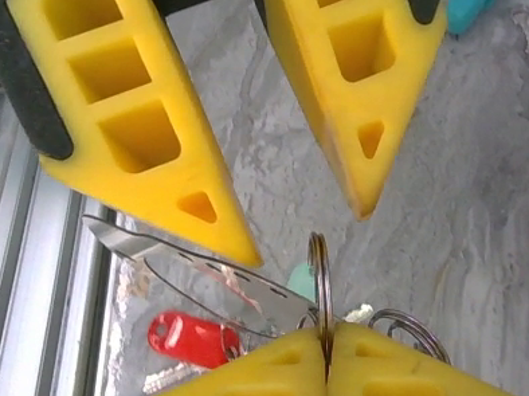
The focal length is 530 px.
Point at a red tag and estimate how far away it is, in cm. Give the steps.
Position in the image: (187, 337)
Edge pixels: (187, 361), (200, 320)
Apparent size = √((200 - 187)² + (361 - 320)²) = 43 px
Actual size ≈ 2.0 cm
Depth = focal length × actual size / apparent size = 530 × 2.0 / 43 = 24.7 cm
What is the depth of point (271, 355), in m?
0.080
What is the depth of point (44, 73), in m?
0.082
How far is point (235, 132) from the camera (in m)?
0.331
